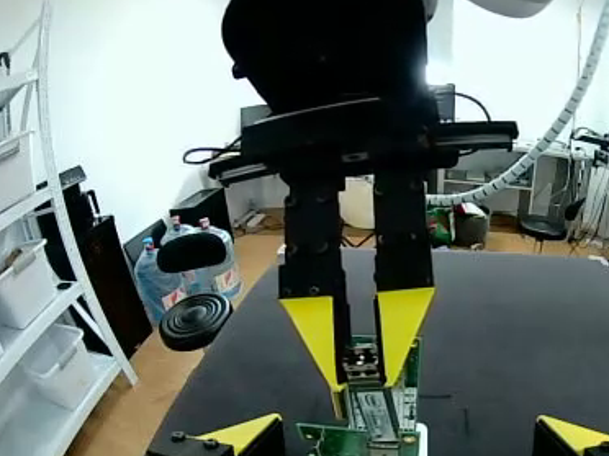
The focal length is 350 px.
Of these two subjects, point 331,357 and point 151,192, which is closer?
point 331,357

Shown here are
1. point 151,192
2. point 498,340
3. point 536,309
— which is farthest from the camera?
point 151,192

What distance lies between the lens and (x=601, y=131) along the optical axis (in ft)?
6.598

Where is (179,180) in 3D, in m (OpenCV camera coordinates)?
(-1.024, -0.407, 2.650)

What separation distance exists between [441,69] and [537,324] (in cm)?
265.5

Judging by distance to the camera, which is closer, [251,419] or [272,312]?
[251,419]

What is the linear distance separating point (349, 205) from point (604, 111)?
2333 mm

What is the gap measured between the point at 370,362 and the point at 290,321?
1.250 feet

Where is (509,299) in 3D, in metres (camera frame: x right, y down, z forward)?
(0.312, 0.105, 0.451)

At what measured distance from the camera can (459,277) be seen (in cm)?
53.5

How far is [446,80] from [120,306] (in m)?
2.777

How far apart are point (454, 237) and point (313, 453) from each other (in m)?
2.319

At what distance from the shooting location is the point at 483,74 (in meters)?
2.353

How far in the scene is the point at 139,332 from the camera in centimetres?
178.7

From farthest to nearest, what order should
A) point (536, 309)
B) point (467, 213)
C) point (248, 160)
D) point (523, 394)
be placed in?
point (467, 213), point (536, 309), point (523, 394), point (248, 160)

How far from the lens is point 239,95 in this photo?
3.265 metres

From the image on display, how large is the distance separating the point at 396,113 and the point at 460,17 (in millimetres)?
2967

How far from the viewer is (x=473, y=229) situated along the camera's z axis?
214.0cm

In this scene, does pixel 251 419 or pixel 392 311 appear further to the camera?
pixel 251 419

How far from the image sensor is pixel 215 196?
8.565 feet

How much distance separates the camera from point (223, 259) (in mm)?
1393

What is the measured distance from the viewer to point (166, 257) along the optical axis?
54.64 inches

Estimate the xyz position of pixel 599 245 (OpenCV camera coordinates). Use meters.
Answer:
(2.241, 0.034, 1.946)
